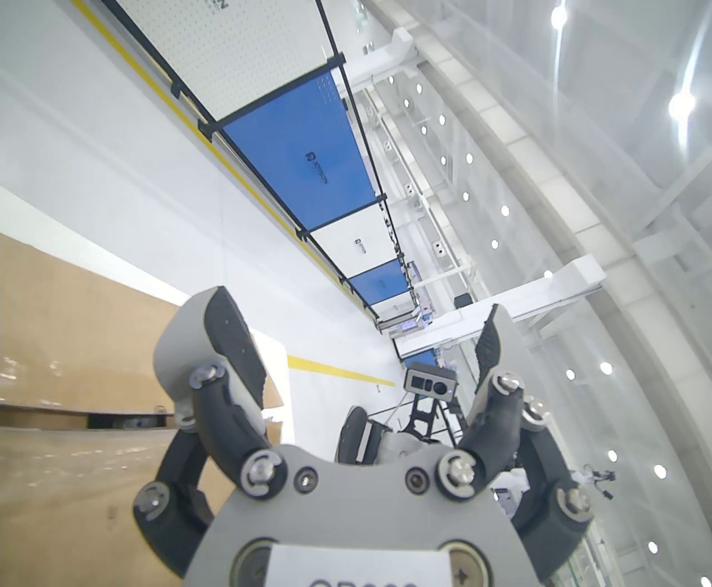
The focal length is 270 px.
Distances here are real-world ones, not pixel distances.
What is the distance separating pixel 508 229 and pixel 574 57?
10.018 feet

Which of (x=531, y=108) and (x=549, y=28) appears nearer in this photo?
(x=549, y=28)

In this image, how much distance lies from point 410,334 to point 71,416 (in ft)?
20.11

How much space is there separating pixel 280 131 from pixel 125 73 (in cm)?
97.8

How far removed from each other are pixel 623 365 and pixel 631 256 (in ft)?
5.81

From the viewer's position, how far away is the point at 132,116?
1.32 metres

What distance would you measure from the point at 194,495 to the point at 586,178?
5901 millimetres

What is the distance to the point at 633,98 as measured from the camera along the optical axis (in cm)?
302.0

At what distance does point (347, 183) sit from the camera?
2618 mm

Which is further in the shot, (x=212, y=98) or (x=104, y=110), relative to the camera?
(x=212, y=98)

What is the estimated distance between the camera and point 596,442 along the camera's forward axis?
15.790 feet

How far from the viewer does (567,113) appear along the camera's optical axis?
4038 millimetres

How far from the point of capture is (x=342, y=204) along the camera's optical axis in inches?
112.05

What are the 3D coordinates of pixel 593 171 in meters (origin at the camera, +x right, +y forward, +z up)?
(3.705, 4.004, 1.960)

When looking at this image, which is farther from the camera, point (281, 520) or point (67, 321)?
point (67, 321)

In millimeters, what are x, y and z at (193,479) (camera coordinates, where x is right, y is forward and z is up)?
(-49, 75, -55)

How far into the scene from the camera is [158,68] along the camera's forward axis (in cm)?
163.2

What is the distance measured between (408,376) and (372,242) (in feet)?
10.84

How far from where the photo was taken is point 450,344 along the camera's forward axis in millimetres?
5960

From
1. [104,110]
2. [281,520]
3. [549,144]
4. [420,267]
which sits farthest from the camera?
[420,267]

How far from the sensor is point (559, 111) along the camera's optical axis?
414.4 centimetres

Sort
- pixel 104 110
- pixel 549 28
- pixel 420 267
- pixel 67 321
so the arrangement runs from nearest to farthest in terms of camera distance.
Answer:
pixel 67 321 → pixel 104 110 → pixel 549 28 → pixel 420 267

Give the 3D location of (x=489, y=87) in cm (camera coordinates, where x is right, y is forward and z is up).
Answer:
(265.1, 526.8, 428.5)
